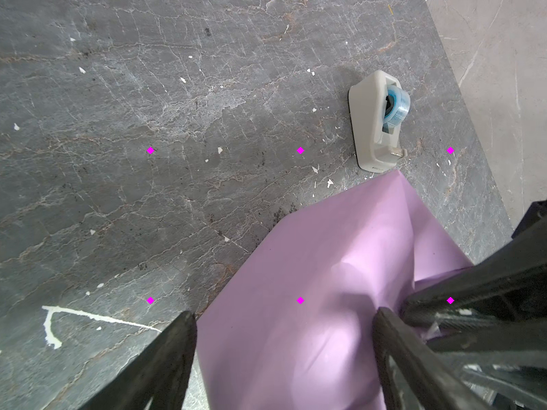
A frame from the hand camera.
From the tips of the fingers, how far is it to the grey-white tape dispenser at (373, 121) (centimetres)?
approx. 26.6 centimeters
